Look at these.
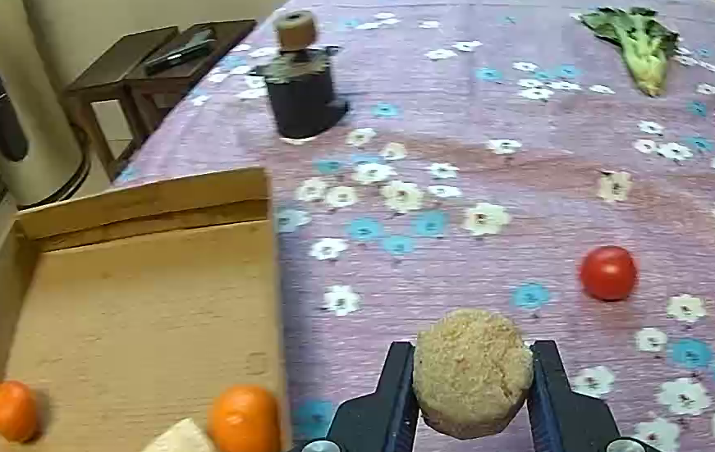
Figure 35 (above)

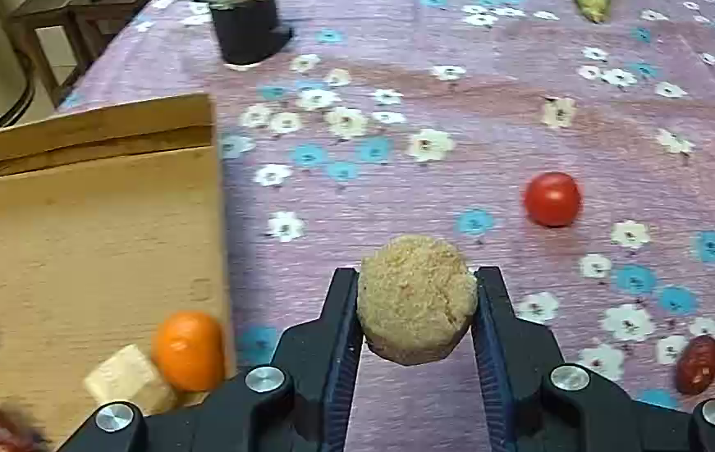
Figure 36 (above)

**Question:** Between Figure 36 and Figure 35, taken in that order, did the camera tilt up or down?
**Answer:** up

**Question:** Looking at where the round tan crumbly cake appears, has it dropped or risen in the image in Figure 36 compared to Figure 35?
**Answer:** risen

